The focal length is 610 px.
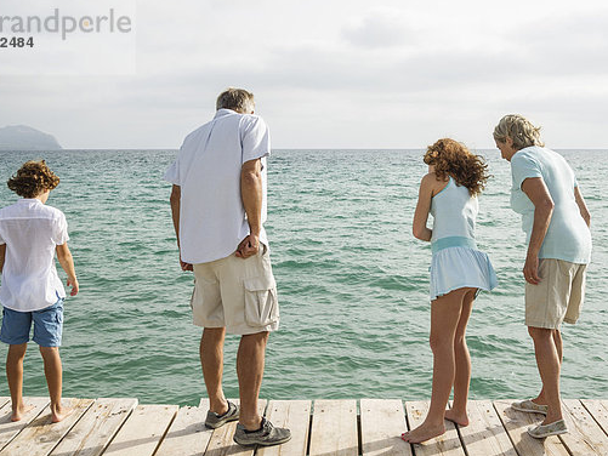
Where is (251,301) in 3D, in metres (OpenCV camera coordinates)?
(-0.28, 0.39, 3.22)

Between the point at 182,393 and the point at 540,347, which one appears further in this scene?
the point at 182,393

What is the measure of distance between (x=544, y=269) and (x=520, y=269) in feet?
31.2

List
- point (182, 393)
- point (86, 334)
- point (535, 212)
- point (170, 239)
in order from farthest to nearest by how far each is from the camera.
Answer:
point (170, 239), point (86, 334), point (182, 393), point (535, 212)

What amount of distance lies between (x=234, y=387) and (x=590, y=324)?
17.4 feet

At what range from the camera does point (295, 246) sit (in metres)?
15.0

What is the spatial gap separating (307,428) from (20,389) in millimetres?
1778

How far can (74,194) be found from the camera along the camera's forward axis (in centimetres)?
3107

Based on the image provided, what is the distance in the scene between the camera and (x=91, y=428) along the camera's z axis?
143 inches

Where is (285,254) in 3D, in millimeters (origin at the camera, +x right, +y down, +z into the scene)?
(-420, 603, 14028)

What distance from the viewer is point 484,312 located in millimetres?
9046

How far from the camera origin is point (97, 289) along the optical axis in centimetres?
1067

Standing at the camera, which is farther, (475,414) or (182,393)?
(182,393)

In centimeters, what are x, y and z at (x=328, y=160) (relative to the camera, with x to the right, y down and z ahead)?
(320, -887, 7983)

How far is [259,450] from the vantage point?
3348 mm

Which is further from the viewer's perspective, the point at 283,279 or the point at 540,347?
the point at 283,279

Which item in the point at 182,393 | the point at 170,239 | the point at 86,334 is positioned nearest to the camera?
the point at 182,393

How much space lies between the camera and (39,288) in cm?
364

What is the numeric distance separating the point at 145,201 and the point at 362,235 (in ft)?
42.0

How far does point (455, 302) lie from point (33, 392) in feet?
16.7

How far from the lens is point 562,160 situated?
11.4 ft

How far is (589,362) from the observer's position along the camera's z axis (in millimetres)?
7280

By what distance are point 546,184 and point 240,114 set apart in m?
1.72
